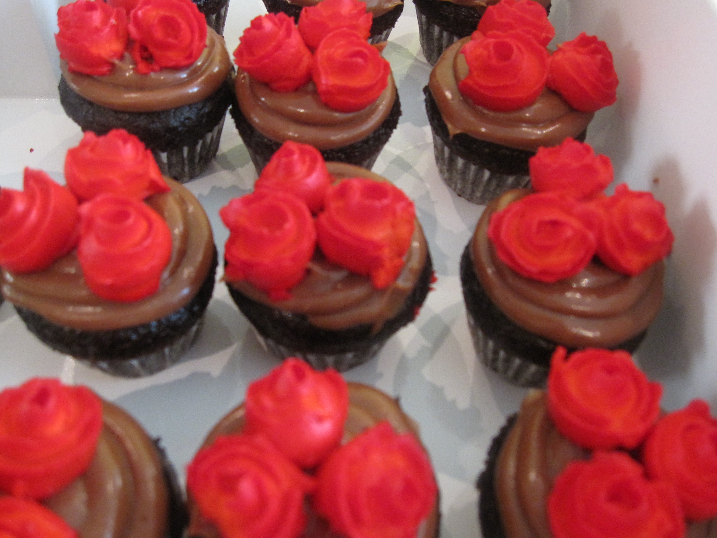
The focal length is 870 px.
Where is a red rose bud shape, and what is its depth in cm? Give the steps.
Position in the image: (366, 228)
Edges: (345, 179), (389, 283)
Size in the image = sqrt((389 - 345)^2 + (283 - 179)^2) = 113 px
Actual size ≈ 3.7 cm
Distance = focal length * actual size / size in the image = 870 * 3.7 / 113 = 28.5 cm
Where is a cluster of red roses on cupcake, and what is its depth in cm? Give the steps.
Position in the image: (578, 219)
Edges: (491, 215), (667, 225)
Size in the image = sqrt((667 - 491)^2 + (225 - 215)^2) = 176 px
Actual size ≈ 6.0 cm
Distance = focal length * actual size / size in the image = 870 * 6.0 / 176 = 29.7 cm
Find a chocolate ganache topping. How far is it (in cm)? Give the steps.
Position in the image: (501, 124)
Edges: (428, 84), (577, 135)
Size in the image = sqrt((577 - 428)^2 + (135 - 84)^2) = 157 px
Actual size ≈ 6.5 cm
Distance = focal length * actual size / size in the image = 870 * 6.5 / 157 = 36.0 cm
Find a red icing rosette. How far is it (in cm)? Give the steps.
Position in the image: (601, 399)
Edges: (549, 371), (651, 425)
Size in the image = sqrt((651 - 549)^2 + (425 - 371)^2) = 115 px
Actual size ≈ 3.4 cm
Distance = focal length * actual size / size in the image = 870 * 3.4 / 115 = 25.7 cm
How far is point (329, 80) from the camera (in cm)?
34.0
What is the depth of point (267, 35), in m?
0.345
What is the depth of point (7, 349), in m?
0.340
